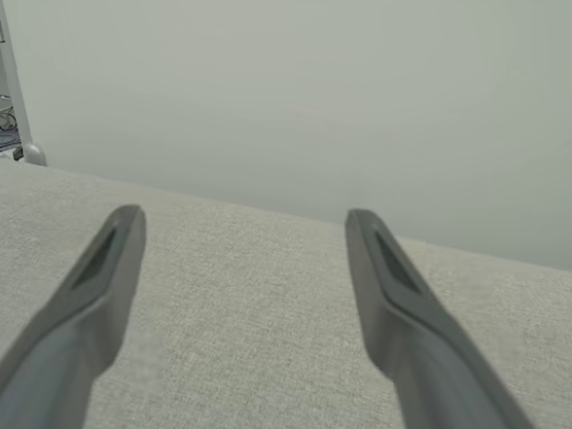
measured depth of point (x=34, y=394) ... 6.5 centimeters
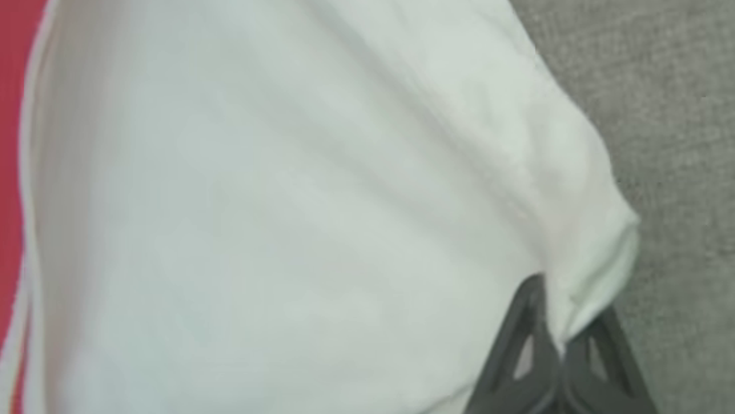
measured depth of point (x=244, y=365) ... 13.7 centimeters
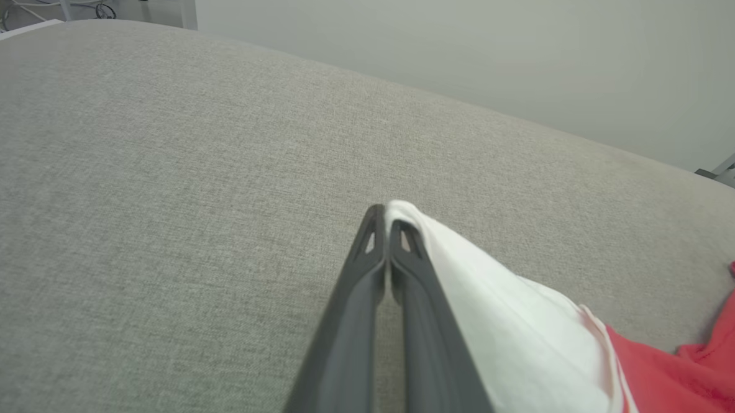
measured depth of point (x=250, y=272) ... 15.1 centimeters
